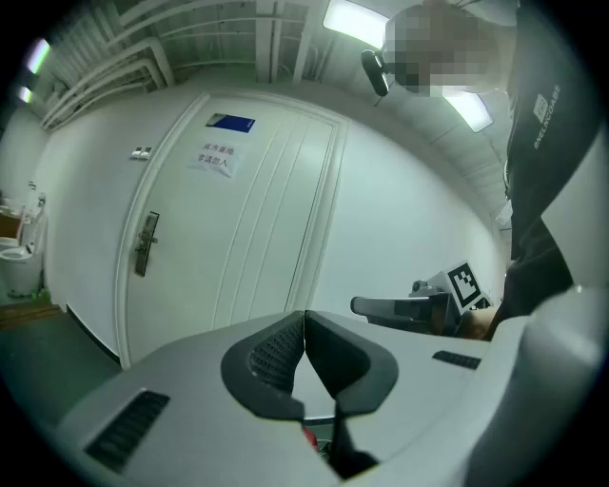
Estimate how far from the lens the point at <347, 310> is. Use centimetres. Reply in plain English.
Along the camera's viewing axis, the point at <347, 310> is 72.1 centimetres out.

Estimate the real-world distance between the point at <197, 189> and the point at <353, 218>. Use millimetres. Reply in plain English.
The vector from the point at <197, 189> to the point at <353, 218> has a length of 879 millimetres.

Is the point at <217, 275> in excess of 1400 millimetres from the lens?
No

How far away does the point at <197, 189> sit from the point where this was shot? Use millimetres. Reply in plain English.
The point at <197, 189> has a depth from the camera of 645 millimetres.

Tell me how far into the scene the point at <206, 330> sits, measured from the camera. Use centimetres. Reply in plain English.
The range from the camera to the point at <206, 330> is 59.9 centimetres.

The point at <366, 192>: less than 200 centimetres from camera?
Yes

